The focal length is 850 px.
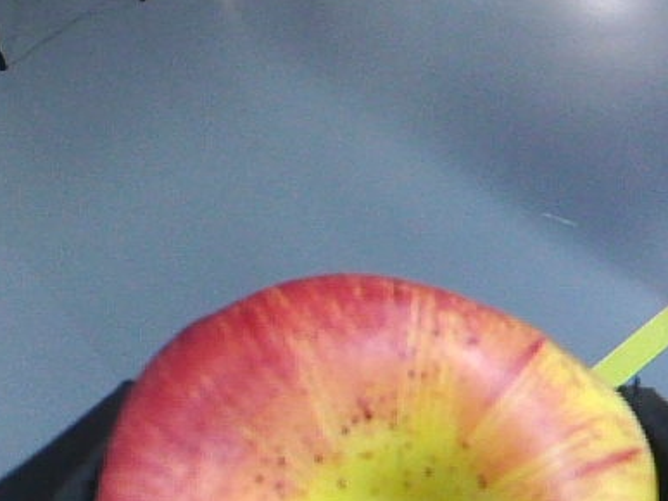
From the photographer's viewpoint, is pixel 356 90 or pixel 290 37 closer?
pixel 356 90

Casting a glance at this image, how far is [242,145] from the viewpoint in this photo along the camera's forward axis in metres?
2.017

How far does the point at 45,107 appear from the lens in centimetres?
228.4

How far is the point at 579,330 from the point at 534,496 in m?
1.422

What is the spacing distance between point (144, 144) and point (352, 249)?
678mm

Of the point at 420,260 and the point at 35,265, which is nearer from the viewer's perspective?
the point at 420,260

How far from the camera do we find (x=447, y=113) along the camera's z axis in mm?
1988

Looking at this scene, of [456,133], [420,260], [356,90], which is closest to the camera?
[420,260]

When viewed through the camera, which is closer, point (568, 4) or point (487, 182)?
point (487, 182)

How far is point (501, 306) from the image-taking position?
4.996 feet

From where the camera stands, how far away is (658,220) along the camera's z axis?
5.299 feet

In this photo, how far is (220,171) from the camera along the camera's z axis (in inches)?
77.08

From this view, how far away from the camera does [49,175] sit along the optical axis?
2.051 m

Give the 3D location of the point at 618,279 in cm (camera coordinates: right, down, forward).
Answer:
(51.8, 5.2, 152.3)

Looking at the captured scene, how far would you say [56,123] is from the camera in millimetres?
2219

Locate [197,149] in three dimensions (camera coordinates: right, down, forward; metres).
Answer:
(-0.321, -0.240, 2.039)

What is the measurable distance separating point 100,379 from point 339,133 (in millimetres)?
794

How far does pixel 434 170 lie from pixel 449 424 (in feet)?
5.809

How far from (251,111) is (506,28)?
714 millimetres

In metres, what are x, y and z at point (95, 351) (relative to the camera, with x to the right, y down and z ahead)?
(-0.433, 0.184, 1.601)

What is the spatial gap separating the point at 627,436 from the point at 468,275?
1.515m

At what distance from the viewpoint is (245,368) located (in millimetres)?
96

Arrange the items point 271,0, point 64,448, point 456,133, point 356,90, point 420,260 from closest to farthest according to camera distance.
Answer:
1. point 64,448
2. point 420,260
3. point 456,133
4. point 356,90
5. point 271,0
